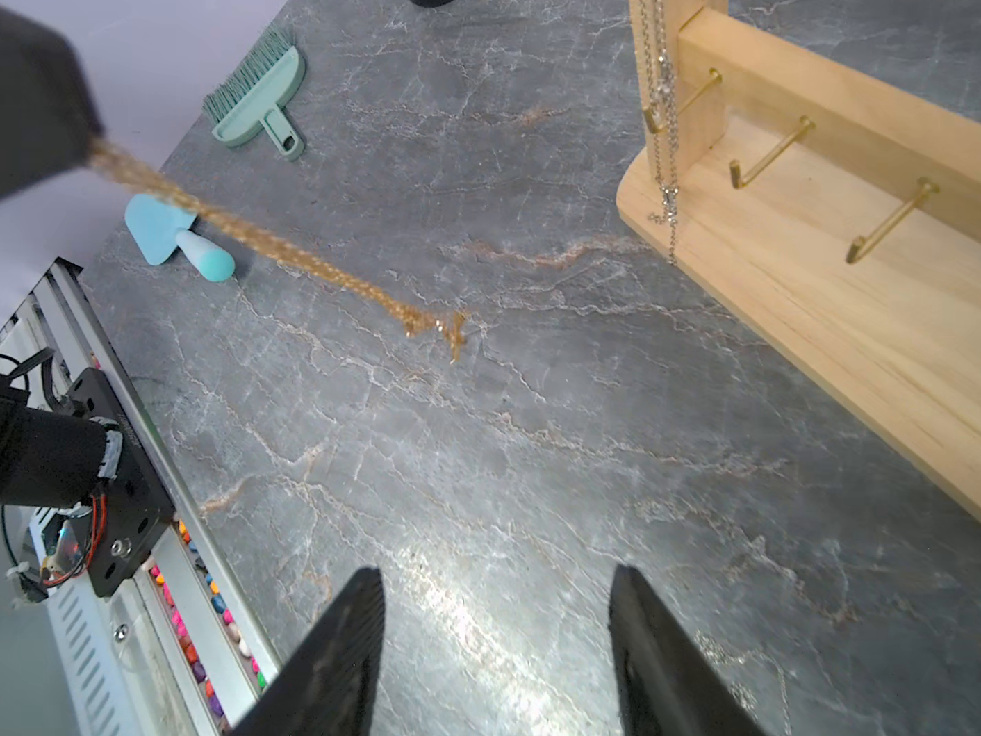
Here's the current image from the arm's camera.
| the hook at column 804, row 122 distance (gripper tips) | 0.169 metres |
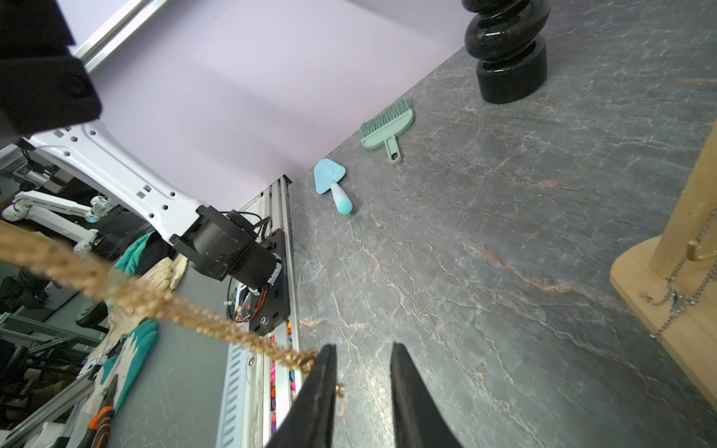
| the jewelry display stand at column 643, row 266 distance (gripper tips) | 0.227 metres |
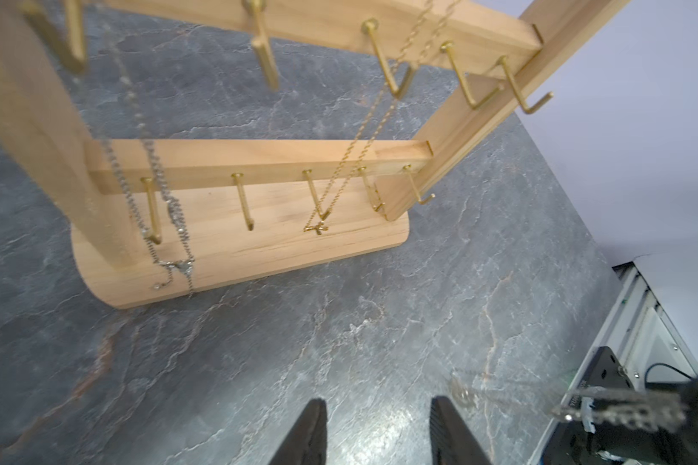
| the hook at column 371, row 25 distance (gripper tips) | 0.130 metres |
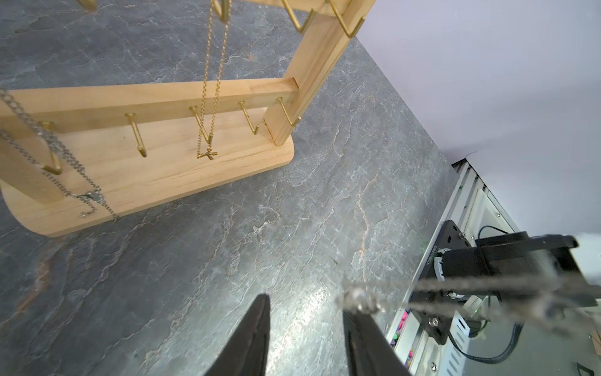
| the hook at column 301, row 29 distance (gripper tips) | 0.169 metres |
